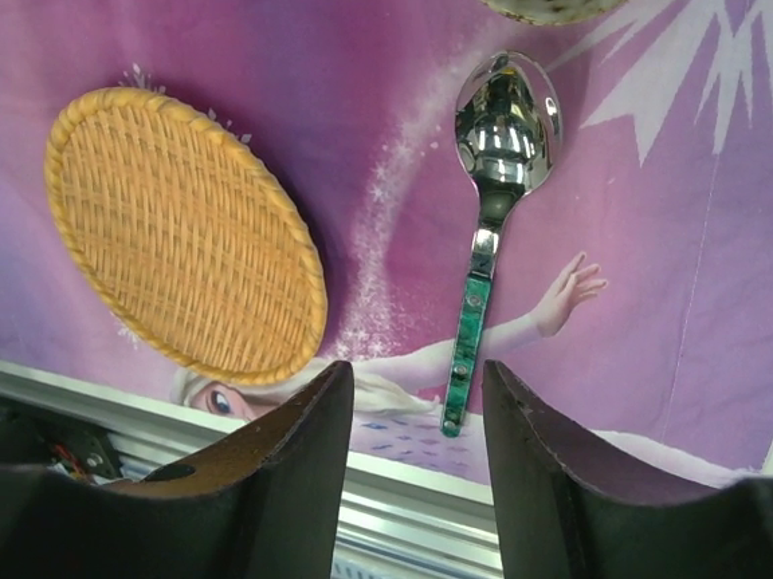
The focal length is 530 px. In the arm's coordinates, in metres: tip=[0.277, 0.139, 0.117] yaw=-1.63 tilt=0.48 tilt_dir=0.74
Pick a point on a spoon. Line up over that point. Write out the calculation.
Spoon: pixel (507, 114)
Going straight down, the gripper lands at: (497, 235)
Gap right in the image ≈ 0.005 m
Gap up in the image ≈ 0.056 m
Image right, in the arm's axes = (cos(yaw), sin(yaw)) = (cos(-1.63), sin(-1.63)) = (-0.059, -0.998)
Image up, in the arm's axes = (-sin(yaw), cos(yaw)) = (0.998, -0.059)
Move = gap right × image right + gap up × image up = 0.005 × (-0.059, -0.998) + 0.056 × (0.998, -0.059) = (0.056, -0.008) m
Goal = tip + move = (0.277, 0.139) + (0.056, -0.008) = (0.333, 0.131) m
Length of the move = √(0.056² + (-0.008)²) = 0.057 m
Lined up before the move (within 0.02 m)? 0.057 ≥ 0.02, so no
